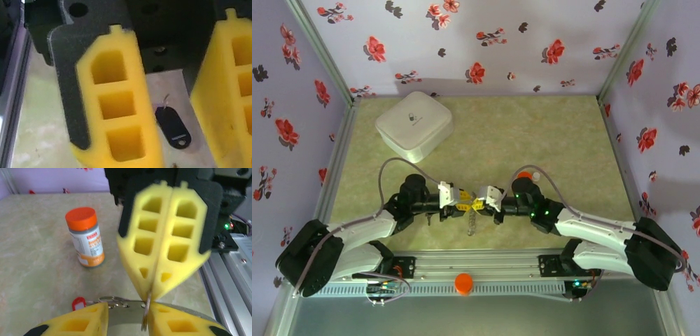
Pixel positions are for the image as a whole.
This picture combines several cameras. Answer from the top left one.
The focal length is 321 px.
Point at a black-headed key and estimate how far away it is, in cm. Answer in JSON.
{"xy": [172, 126], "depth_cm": 29.8}
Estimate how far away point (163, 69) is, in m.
0.163
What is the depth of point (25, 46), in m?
0.362
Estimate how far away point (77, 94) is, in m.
0.096
